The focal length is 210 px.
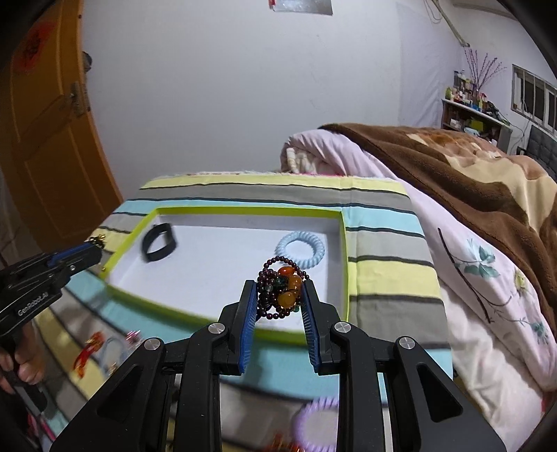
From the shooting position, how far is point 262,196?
34.2 cm

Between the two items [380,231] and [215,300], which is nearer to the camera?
[215,300]

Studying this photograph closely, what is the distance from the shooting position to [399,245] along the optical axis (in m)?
0.23

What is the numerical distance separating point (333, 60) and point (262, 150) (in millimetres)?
786

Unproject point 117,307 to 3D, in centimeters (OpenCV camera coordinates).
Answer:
(-19.4, 9.1, 19.6)

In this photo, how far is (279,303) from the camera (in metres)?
0.11

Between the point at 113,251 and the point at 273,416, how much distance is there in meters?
0.33

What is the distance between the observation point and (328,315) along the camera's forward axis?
0.09m

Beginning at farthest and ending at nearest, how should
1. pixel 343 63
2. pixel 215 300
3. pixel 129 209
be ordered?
pixel 343 63, pixel 129 209, pixel 215 300

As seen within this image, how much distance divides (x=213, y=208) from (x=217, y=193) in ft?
0.32

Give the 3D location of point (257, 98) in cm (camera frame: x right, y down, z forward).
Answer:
(-11.6, -78.5, 106.8)

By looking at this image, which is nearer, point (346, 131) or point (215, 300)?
point (215, 300)

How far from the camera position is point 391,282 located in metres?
0.19

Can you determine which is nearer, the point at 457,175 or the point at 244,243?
the point at 244,243

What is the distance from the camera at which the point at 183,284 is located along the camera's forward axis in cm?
22.1

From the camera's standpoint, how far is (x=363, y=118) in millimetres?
1301

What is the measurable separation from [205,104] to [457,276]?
1.30 m

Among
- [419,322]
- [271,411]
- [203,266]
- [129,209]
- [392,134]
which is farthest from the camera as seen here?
[392,134]

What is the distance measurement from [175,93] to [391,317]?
131.6 cm

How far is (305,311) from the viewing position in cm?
9.7

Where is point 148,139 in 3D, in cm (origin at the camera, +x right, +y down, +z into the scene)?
(-76.2, -55.9, 101.8)

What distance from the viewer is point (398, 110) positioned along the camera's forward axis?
131.6 centimetres

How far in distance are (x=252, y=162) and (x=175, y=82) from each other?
71.4 cm
